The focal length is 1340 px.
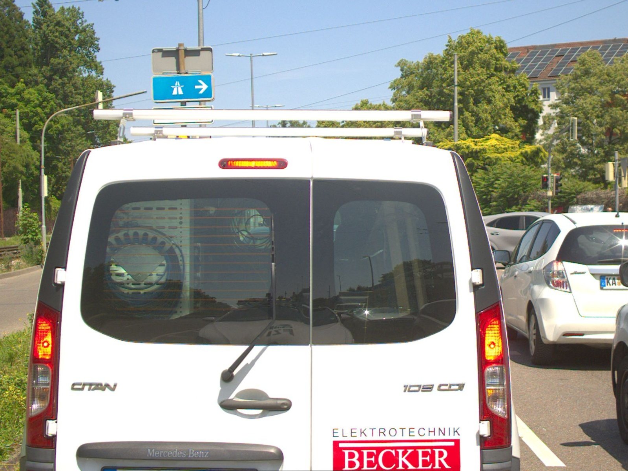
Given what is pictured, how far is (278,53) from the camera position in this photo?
60.3 m

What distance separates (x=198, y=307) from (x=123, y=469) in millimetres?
582

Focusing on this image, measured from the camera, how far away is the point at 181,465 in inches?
172

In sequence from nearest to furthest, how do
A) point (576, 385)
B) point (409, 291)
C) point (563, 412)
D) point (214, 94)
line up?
point (409, 291) < point (563, 412) < point (576, 385) < point (214, 94)

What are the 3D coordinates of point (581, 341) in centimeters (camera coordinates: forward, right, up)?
(1275, 254, -100)

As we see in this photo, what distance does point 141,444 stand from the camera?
14.4 ft

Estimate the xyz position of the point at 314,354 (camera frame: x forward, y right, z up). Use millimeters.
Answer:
(4377, 4, -384)

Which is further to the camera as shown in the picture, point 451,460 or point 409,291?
point 409,291

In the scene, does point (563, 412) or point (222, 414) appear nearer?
point (222, 414)

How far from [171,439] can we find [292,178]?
94 centimetres

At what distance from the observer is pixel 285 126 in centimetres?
463

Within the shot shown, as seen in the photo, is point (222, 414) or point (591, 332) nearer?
point (222, 414)

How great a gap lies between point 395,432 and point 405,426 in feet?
0.12

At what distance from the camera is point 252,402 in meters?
4.41

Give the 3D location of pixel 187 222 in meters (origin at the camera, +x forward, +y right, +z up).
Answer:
(4.84, -0.46, 0.05)

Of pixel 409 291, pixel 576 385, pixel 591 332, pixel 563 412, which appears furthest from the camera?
pixel 591 332

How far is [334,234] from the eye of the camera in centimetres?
439

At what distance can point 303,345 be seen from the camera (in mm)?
4403

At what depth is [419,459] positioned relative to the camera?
4.40 meters

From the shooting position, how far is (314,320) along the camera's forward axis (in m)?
4.36

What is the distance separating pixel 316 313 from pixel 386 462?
536 mm

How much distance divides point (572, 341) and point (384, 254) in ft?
25.9

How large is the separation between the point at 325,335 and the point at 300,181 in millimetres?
522
